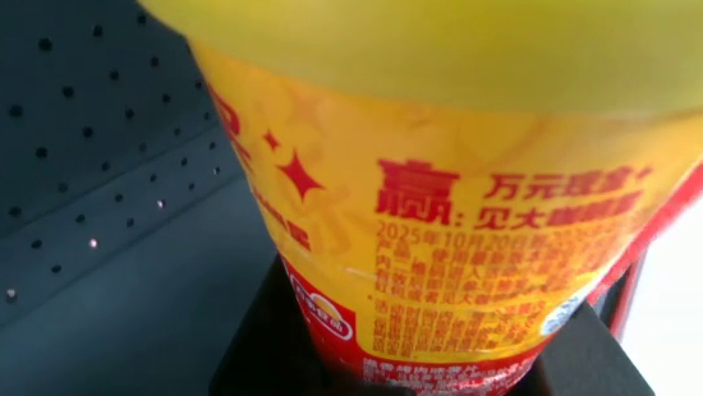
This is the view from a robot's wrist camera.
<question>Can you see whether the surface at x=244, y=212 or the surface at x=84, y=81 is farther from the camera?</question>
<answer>surface at x=244, y=212</answer>
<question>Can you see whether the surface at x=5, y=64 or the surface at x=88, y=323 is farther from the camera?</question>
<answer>surface at x=88, y=323</answer>
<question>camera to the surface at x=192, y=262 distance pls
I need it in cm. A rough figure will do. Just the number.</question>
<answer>30</answer>
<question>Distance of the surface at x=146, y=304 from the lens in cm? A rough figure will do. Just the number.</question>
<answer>28</answer>
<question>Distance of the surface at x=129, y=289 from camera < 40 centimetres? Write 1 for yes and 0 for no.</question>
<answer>1</answer>
